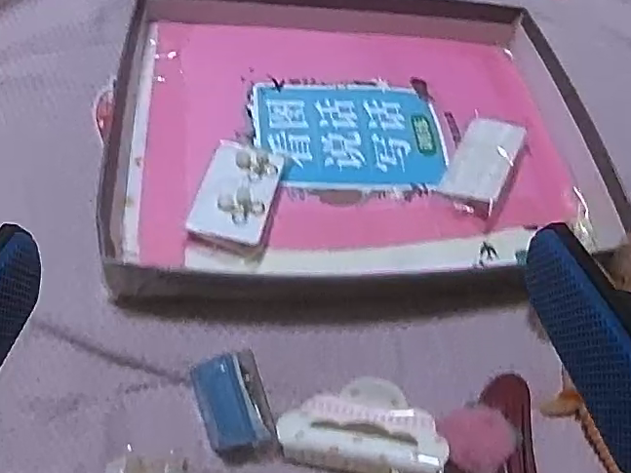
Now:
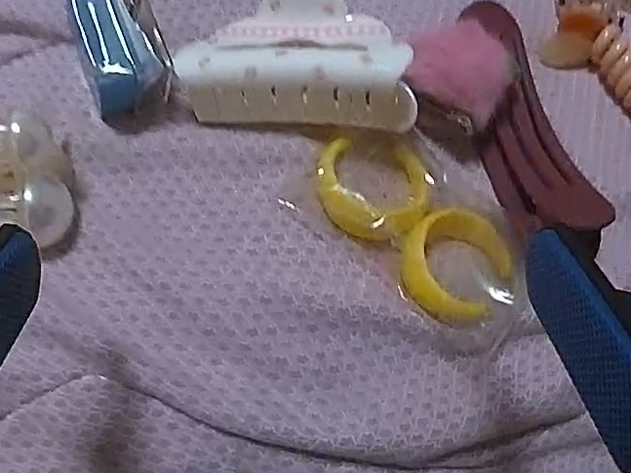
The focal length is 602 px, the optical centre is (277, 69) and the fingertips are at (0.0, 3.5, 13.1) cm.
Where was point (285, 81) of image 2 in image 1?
[357, 458]
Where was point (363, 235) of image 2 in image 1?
out of view
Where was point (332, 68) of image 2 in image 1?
[392, 457]
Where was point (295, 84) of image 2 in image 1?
[364, 460]
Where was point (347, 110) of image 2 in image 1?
out of view
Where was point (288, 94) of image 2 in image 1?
[357, 463]
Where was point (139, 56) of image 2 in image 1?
[254, 429]
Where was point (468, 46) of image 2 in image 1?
[487, 434]
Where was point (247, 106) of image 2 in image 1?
[325, 462]
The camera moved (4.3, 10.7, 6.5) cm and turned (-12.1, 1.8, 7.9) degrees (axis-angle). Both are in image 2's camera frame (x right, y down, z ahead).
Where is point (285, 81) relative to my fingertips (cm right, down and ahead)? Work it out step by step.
Same point in image 1: (357, 458)
Lens distortion: too large to triangulate
Depth by eye ≈ 18.1 cm
Right of the camera = (x - centre x) × depth / focal length = (285 - 277) × 18.1 / 602 = 0.2 cm
Down from the camera = (y - centre y) × depth / focal length = (81 - 69) × 18.1 / 602 = 0.4 cm
From the fingertips = (right, down, depth) - fingertips = (0.2, 0.4, 18.1) - (0.0, 3.5, 13.1) = (0.2, -3.1, 5.0) cm
Is that point where the fingertips would close? no
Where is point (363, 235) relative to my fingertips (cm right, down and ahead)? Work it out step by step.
Same point in image 1: out of view, so can't triangulate
Depth by eye ≈ 17.6 cm
Right of the camera ≈ 2.6 cm
Down from the camera ≈ 5.0 cm
From the fingertips = (right, down, depth) - fingertips = (2.6, 5.0, 17.6) - (0.0, 3.5, 13.1) = (2.6, 1.5, 4.5) cm
Is that point where the fingertips would close? no
